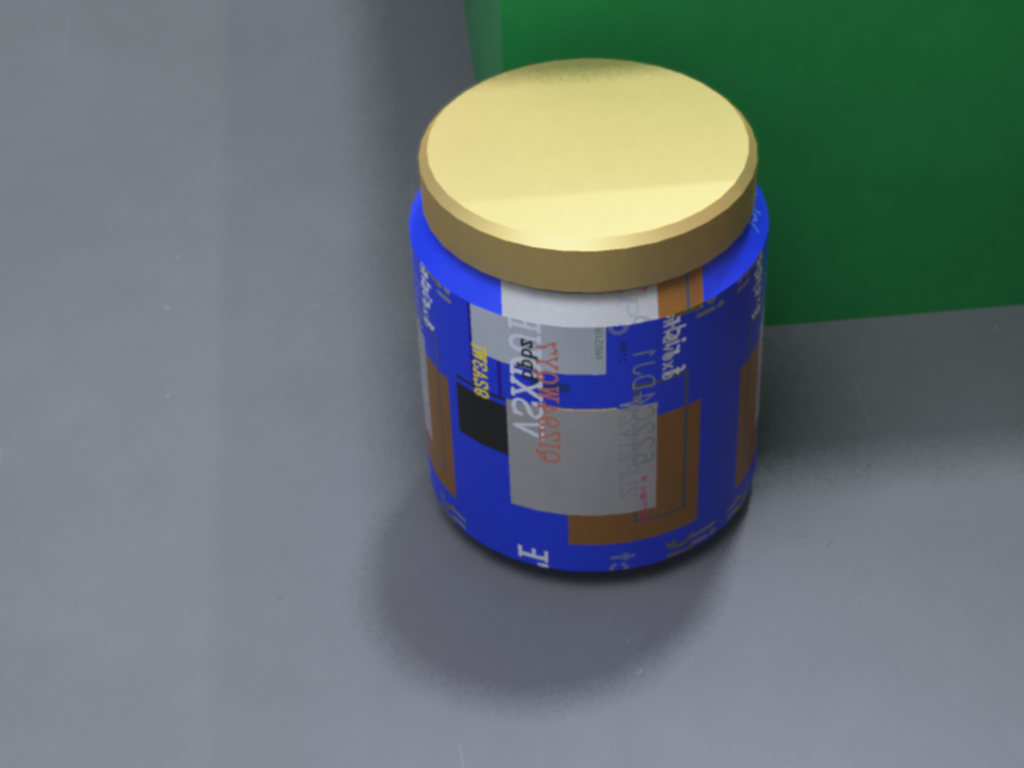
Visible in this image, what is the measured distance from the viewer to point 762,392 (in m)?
0.553

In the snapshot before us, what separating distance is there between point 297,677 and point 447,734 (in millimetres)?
39

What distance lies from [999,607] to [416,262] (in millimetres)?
159

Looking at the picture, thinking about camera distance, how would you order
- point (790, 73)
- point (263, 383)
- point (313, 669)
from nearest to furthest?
1. point (313, 669)
2. point (790, 73)
3. point (263, 383)

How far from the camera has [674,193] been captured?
45.0 centimetres

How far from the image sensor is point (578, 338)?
1.477ft

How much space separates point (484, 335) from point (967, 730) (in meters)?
0.138

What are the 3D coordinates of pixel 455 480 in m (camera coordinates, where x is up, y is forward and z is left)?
(-0.023, 0.500, 0.014)

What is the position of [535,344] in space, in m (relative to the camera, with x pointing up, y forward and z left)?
(0.009, 0.453, -0.005)

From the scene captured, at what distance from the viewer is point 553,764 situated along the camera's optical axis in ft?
1.506

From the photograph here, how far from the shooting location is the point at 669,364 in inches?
18.08

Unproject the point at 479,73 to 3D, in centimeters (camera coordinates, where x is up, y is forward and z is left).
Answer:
(9.5, 64.2, 1.0)

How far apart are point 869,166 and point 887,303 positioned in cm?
4.7

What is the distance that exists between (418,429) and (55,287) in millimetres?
125

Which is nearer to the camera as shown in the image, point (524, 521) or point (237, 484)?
point (524, 521)

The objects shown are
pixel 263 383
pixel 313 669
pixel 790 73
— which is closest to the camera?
pixel 313 669

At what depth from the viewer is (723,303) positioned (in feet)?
1.505

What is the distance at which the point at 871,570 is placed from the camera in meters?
0.501

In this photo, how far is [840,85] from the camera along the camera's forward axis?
1.725 ft

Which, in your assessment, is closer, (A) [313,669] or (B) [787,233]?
(A) [313,669]

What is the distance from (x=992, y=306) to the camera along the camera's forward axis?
0.577 m

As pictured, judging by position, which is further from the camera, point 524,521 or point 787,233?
point 787,233

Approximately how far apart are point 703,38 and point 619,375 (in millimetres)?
103
